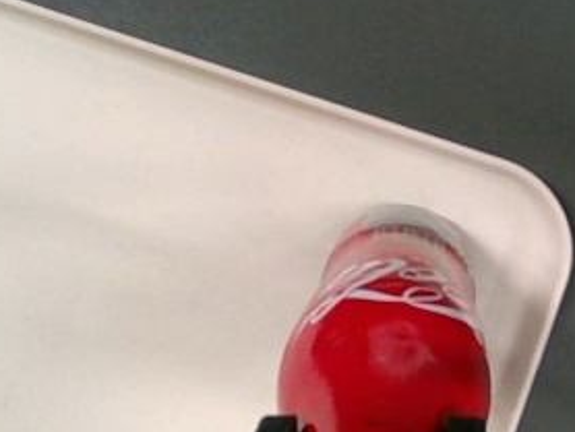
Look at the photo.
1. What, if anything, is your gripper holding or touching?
Possibly the red bottle; contact isn't clear
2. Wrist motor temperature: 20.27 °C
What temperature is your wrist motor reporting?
My wrist motor is reporting 20.27 °C.
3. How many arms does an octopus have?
Eight arms
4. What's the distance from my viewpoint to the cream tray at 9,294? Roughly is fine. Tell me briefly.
33 centimetres from the camera.
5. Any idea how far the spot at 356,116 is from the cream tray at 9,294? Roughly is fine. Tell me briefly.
That's roughly 15 centimetres.
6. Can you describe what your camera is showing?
A red bottle with white script lettering is near the corner of a cream tray, which rests on a dark grey surface, with black gripper tips at the bottom edge.
